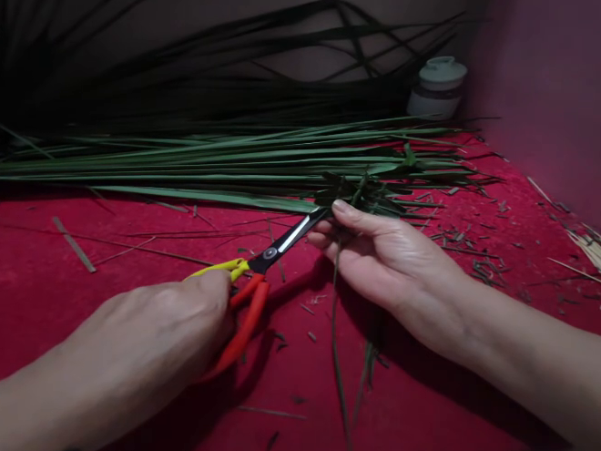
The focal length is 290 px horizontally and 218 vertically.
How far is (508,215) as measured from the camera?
0.971 feet

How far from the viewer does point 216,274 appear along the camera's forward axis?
21.7 centimetres

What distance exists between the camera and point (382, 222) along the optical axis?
0.208 metres

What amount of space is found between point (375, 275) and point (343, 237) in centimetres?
6.1

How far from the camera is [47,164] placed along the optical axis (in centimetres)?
36.7

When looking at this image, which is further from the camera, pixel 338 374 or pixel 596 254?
pixel 596 254

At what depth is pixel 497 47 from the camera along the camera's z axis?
30.8 cm

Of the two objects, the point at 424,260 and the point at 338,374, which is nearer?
the point at 424,260

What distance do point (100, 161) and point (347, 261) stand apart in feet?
1.106

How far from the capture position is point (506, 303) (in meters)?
0.172

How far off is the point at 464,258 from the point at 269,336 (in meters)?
0.189

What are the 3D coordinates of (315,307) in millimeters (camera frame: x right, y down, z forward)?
(13, 86, 251)

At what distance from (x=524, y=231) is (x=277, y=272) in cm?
25.4

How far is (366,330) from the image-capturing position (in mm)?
233

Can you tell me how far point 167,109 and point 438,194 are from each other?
1.399 ft

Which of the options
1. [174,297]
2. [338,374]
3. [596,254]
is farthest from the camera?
[596,254]

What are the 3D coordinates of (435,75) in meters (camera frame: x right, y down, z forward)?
(0.198, -0.290, 0.364)

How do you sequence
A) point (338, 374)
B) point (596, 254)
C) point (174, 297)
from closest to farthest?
point (174, 297) < point (338, 374) < point (596, 254)

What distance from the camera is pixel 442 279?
0.176m

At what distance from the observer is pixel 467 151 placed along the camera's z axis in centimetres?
37.6

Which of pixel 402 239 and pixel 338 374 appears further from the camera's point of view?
pixel 338 374

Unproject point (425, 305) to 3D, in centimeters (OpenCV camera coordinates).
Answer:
(7.5, 6.3, 17.8)

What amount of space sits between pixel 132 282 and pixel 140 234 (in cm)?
6.7
